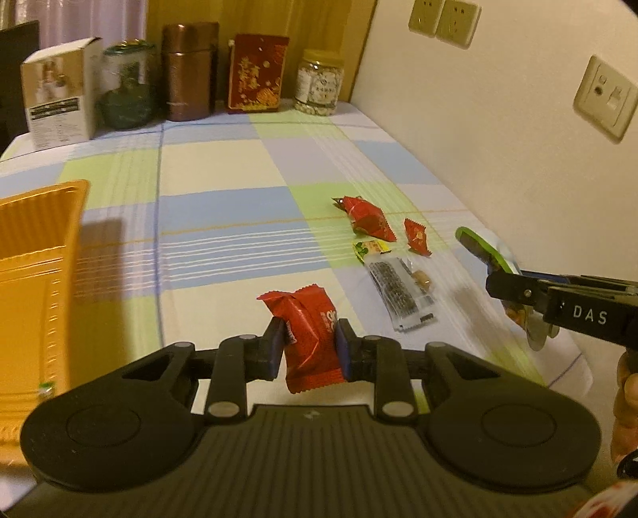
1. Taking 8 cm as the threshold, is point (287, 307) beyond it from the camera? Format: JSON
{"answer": true}
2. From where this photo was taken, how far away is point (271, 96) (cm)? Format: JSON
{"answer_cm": 54.4}
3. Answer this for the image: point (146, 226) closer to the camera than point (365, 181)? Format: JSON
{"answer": true}
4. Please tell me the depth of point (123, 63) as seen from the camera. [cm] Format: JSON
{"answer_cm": 36.4}
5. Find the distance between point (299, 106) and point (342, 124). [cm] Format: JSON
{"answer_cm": 10.2}
